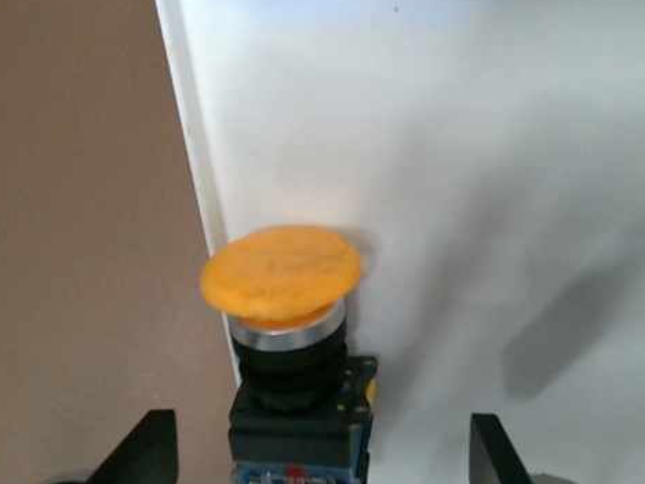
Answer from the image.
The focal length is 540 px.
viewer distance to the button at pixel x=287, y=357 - 14 cm
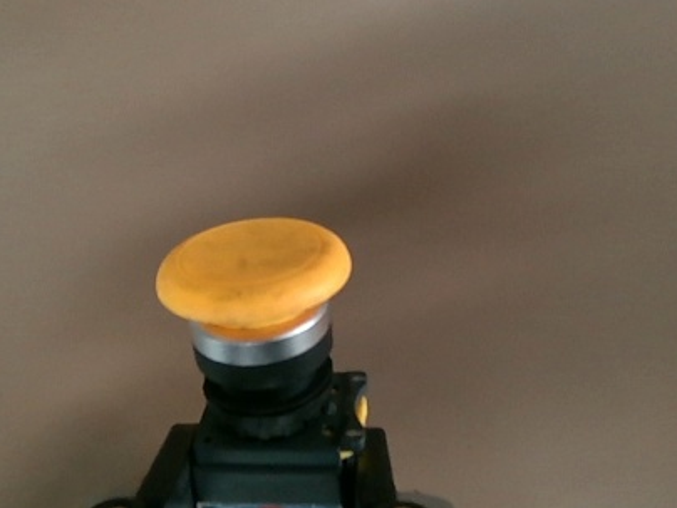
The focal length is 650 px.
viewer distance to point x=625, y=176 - 42 cm
